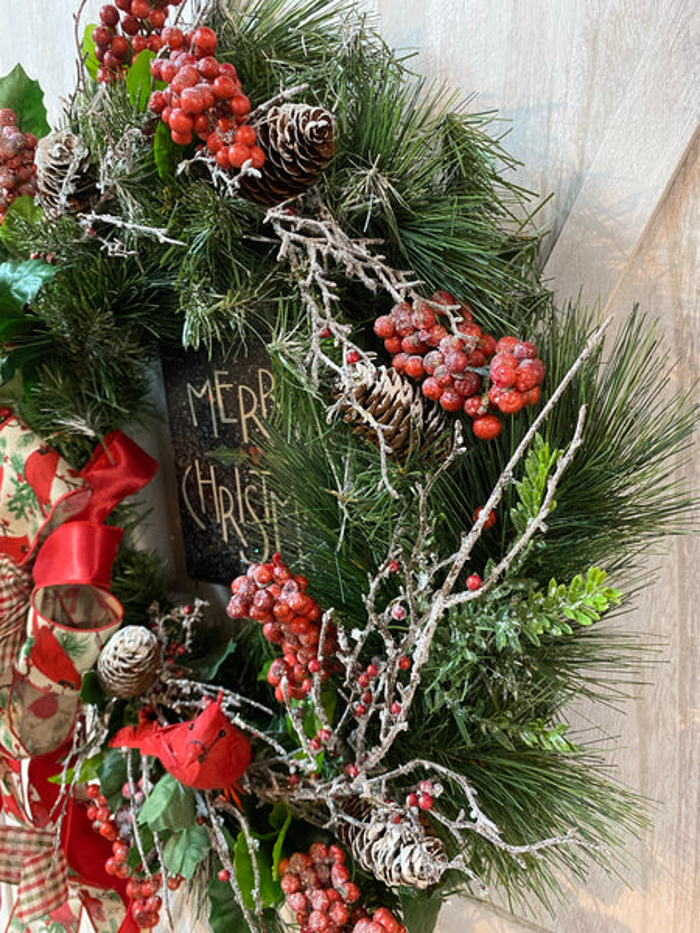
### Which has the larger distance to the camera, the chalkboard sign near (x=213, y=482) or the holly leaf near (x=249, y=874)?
The chalkboard sign.

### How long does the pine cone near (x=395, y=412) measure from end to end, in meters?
0.069 m.

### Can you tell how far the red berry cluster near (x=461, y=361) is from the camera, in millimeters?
713 mm.

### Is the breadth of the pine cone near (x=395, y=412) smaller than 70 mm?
Yes.

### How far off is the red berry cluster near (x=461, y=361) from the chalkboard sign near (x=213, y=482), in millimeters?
294 mm.

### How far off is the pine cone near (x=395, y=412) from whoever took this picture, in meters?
0.732 m.

